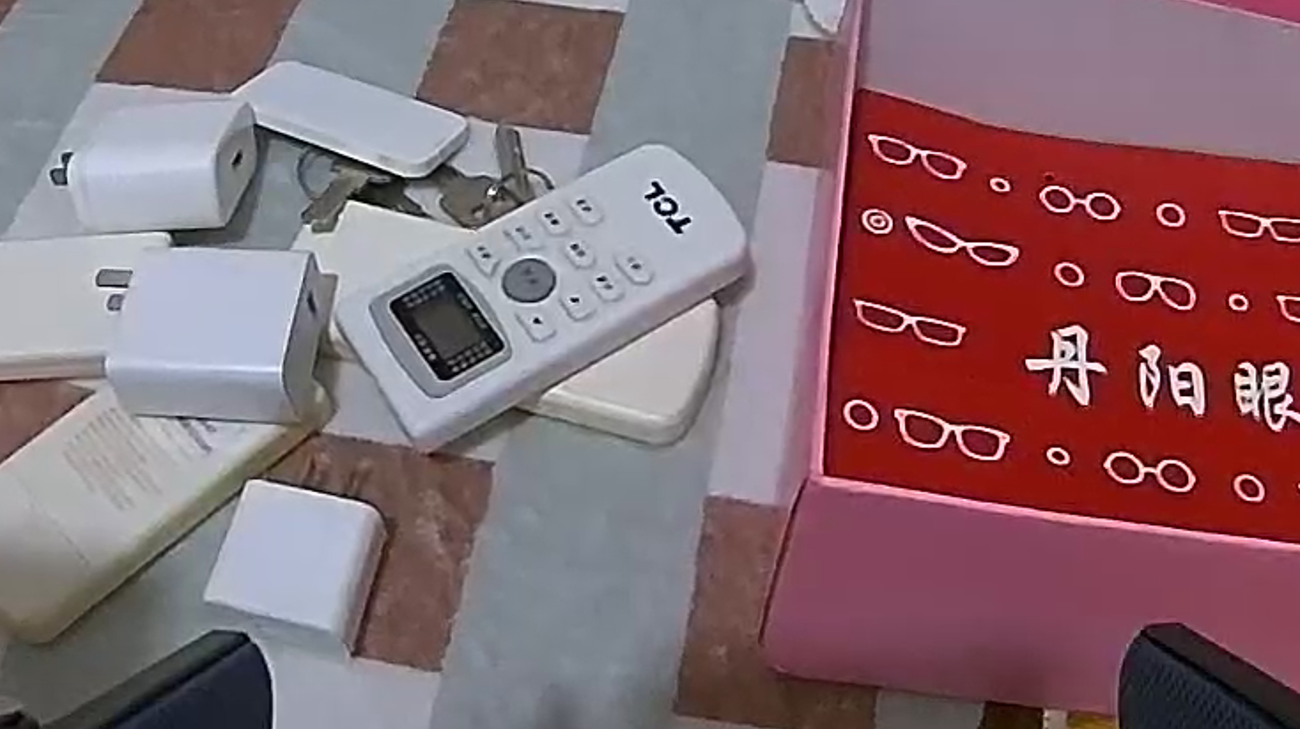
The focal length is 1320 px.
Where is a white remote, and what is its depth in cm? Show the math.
Pixel: (585, 269)
Edge pixels: (374, 378), (726, 202)
Size in pixels = sqrt((726 - 374)**2 + (378 - 202)**2) = 394 px
Physical size ~ 12.1 cm
Distance = focal length * physical size / size in pixels = 1320 * 12.1 / 394 = 40.5 cm
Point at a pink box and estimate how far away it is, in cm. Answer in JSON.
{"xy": [998, 22], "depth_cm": 40.6}
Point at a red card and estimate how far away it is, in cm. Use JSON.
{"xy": [1116, 333], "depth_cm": 39.5}
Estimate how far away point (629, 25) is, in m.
0.505
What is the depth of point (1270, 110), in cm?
41.7
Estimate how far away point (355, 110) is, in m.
0.459
